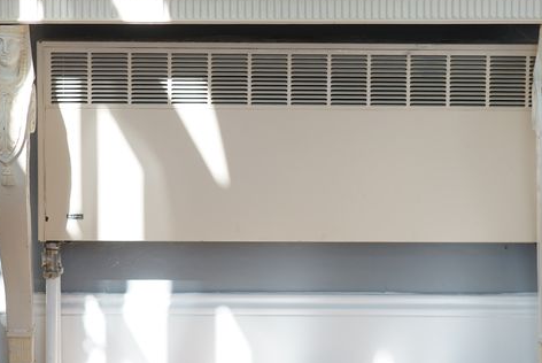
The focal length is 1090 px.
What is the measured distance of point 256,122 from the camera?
2.57 meters

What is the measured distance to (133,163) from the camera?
101 inches

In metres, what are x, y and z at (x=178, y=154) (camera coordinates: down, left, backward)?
(-0.06, 0.22, -2.57)

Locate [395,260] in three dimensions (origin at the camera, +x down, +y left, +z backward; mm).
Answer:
(197, -312, -2733)

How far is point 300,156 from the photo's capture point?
2.57 metres

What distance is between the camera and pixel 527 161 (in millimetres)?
2555

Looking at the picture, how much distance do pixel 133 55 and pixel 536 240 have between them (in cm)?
104

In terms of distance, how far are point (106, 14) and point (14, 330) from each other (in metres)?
0.77

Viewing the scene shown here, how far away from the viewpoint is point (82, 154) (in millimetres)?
2572

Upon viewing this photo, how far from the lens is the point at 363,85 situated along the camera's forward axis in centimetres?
257

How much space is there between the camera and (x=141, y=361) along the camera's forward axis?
2.71 m

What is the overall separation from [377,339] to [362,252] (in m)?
0.22

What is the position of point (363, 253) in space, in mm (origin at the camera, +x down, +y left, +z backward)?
(180, -231, -2731)

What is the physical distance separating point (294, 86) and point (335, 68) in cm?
11

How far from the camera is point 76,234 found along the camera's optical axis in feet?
8.49

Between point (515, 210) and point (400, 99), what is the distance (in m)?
0.38

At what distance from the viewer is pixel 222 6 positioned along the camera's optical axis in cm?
237

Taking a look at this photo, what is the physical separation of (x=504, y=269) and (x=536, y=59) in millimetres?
571
